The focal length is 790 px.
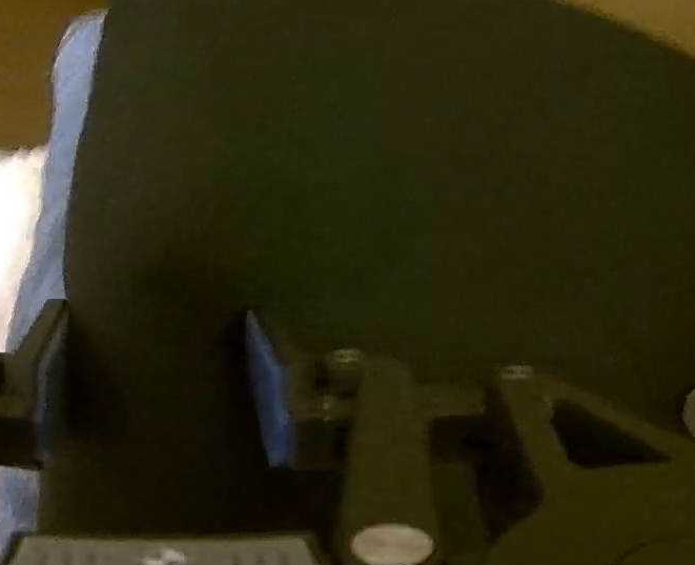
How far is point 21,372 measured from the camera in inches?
4.05

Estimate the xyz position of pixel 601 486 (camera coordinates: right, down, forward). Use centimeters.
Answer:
(2.6, 2.1, 7.6)

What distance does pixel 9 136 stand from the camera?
1.02m

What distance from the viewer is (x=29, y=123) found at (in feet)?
3.44

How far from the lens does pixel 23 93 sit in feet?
3.47

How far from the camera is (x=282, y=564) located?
0.223ft

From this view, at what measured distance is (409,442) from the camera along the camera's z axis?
0.288 ft

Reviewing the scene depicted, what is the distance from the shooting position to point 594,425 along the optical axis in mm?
94

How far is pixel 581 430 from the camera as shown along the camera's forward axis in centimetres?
9.4

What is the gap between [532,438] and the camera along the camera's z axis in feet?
0.29
